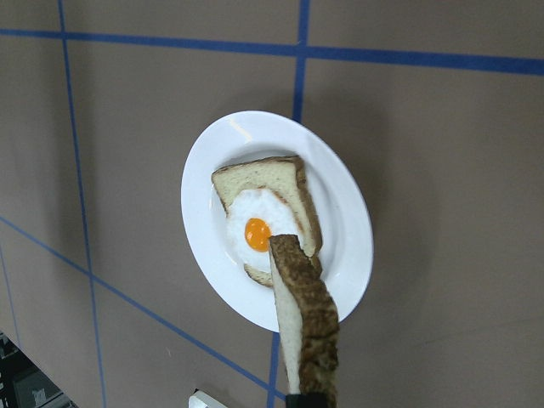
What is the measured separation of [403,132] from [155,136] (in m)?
0.311

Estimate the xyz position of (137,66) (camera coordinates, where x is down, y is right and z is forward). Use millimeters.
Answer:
(-167, -166, 481)

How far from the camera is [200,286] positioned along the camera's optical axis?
51.6 centimetres

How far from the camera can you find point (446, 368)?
1.120 ft

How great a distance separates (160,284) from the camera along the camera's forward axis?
0.569 meters

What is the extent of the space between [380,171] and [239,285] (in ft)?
0.669

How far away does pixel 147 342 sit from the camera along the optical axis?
63.3cm

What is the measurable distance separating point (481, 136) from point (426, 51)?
74mm

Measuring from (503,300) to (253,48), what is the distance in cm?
30.5

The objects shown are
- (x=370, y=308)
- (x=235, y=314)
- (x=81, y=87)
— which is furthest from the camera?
(x=81, y=87)

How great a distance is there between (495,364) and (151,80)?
1.491 ft

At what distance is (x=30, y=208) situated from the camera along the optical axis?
0.771 m

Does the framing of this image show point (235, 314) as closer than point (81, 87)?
Yes

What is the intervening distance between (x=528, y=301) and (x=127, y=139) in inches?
18.93

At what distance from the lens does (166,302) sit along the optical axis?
572mm

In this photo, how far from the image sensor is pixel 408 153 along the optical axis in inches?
12.38

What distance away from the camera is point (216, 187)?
0.413 m

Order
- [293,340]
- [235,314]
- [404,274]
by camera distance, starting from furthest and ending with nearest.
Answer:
[235,314], [404,274], [293,340]

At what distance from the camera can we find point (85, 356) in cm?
78.9

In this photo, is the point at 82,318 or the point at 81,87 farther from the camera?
the point at 82,318

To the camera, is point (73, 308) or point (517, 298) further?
point (73, 308)

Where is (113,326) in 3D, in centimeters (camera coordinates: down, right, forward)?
(21.7, -27.9, 68.8)

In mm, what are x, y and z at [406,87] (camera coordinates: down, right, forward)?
(-89, 103, 303)
